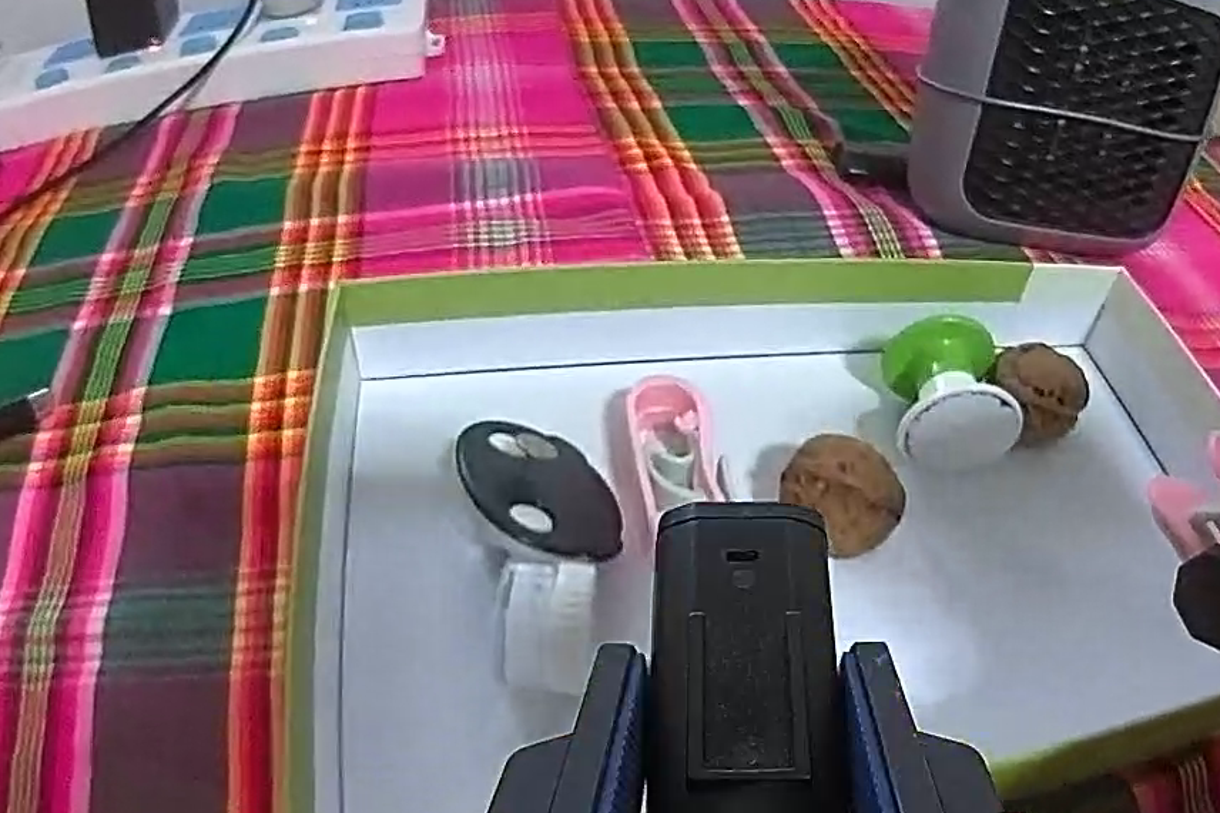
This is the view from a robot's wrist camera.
**When you look at this picture and think about how far things are from the camera, which would you say is nearer, the white roll or the green-and-white knob?**
Should be the white roll.

**Which one is more distant from the lens: the pink clip or the grey heater?**
The grey heater lies farther out.

**camera to the power strip distance pls**
Looks like 13.1 in.

**What's the minimum gripper opening that fits around the white roll?**
0.7 in wide.

